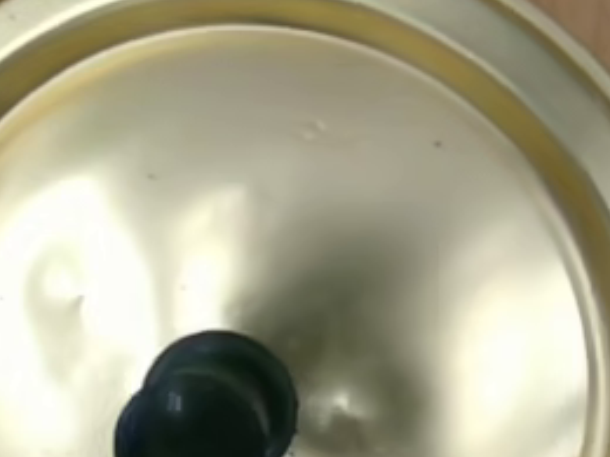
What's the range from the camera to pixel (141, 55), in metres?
0.167 m
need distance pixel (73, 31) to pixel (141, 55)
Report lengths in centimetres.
1.3 cm
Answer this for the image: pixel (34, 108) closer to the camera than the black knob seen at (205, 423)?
No
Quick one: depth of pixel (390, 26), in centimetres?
16.0 cm
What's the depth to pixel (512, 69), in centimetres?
15.8 cm
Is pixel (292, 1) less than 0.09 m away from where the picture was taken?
No
